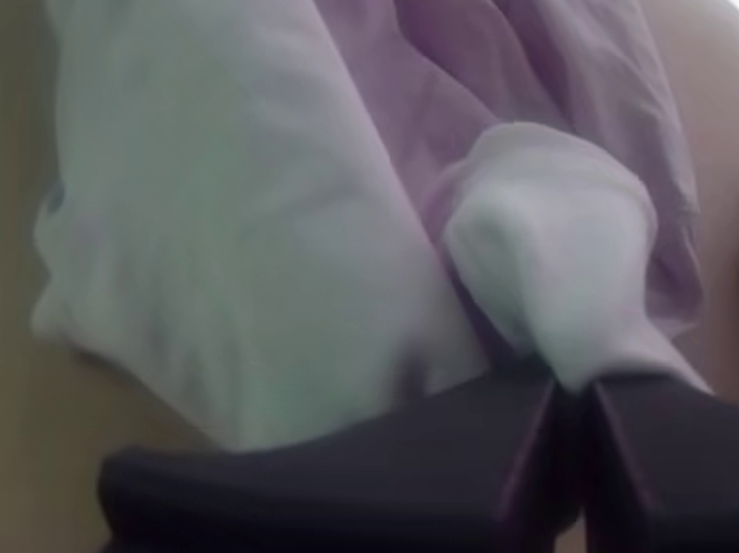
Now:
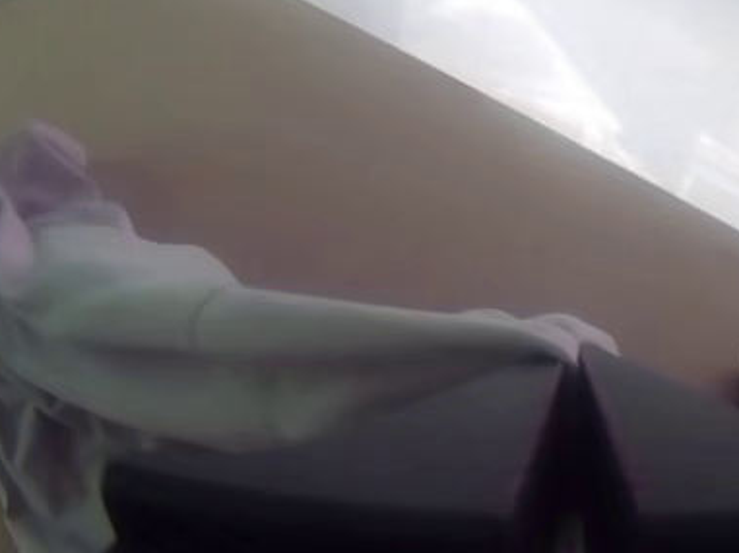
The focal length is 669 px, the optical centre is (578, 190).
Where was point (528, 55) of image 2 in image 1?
out of view
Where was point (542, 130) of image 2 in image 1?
out of view
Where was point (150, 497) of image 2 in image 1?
on the gripper
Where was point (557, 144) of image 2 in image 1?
out of view
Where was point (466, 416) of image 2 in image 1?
on the gripper
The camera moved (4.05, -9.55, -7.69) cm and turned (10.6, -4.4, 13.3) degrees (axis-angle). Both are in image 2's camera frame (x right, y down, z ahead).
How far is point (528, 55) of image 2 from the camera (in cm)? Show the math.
Same point in image 1: out of view, so can't triangulate
Depth: about 86.3 cm
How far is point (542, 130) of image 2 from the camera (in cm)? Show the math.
Same point in image 1: out of view, so can't triangulate
Depth: about 64.5 cm
